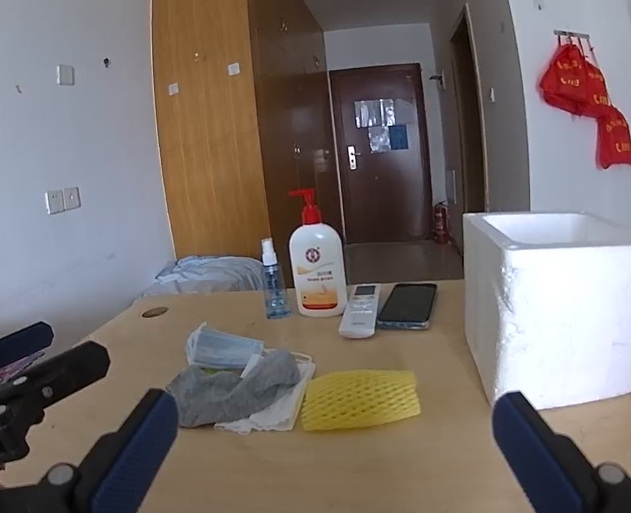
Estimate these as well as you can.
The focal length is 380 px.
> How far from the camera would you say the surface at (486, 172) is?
227.5 centimetres.
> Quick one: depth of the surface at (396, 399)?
32.5 centimetres.
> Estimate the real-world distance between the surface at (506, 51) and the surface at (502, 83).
19.4 centimetres.
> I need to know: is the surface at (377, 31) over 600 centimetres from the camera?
No.
